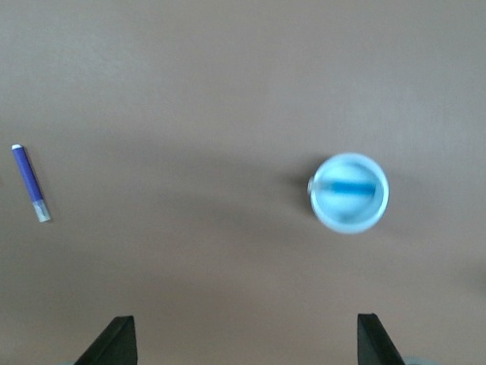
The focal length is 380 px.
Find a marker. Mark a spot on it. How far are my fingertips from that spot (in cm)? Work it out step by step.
Where the fingertips would meet: at (246, 320), depth ≈ 16.4 cm
Marker: at (19, 153), depth ≈ 60.5 cm
Ahead = object depth - fingertip depth = 60.5 - 16.4 = 44.1 cm
Right of the fingertips ≈ -39.8 cm
Down from the fingertips ≈ -10.9 cm
Distance = sqrt(ahead^2 + right^2 + down^2) = sqrt(44.1^2 + (-39.8)^2 + (-10.9)^2) = 60.4 cm
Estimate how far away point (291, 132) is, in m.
0.541
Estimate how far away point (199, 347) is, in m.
0.602
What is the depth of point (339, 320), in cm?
56.0
